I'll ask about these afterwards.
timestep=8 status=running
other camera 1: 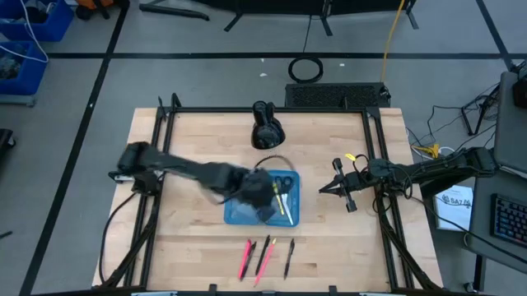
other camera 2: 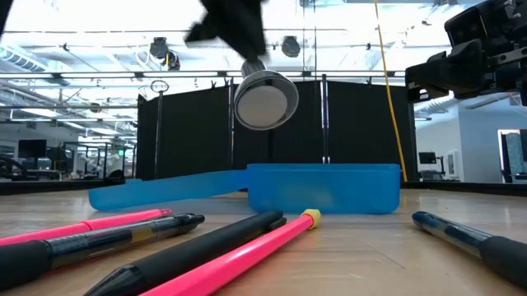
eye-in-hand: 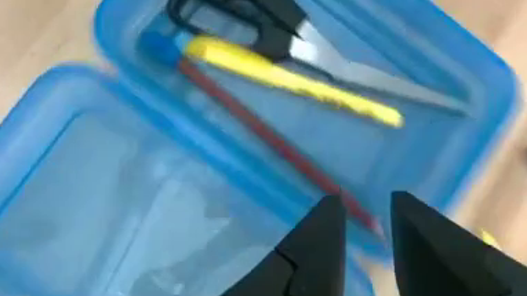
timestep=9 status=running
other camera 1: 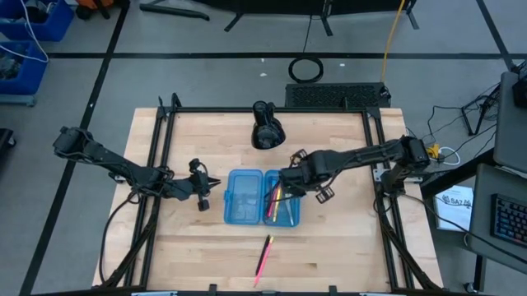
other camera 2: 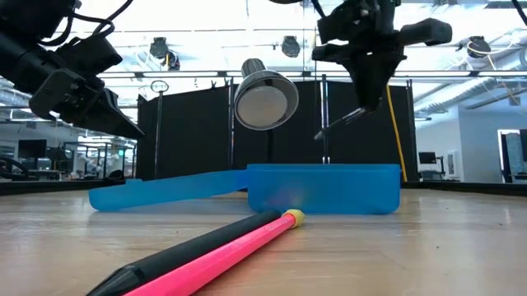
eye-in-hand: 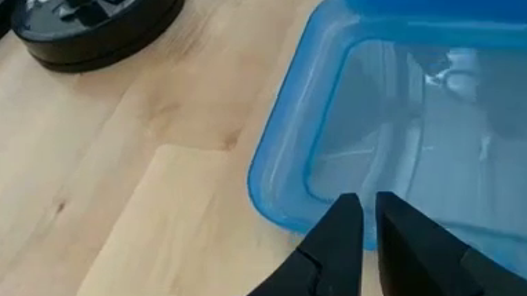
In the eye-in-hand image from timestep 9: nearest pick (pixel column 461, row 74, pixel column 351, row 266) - pixel column 351, row 266
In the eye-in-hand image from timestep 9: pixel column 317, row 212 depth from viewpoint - 0.208 m
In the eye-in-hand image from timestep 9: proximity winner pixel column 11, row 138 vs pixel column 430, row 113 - pixel column 430, row 113
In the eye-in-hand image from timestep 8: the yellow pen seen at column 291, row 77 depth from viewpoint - 0.260 m
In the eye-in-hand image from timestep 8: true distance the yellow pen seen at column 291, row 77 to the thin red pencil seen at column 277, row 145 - 0.041 m
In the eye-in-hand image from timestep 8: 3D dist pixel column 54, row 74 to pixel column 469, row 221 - 0.254 m
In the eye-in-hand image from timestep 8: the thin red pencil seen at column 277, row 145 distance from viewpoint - 0.269 m
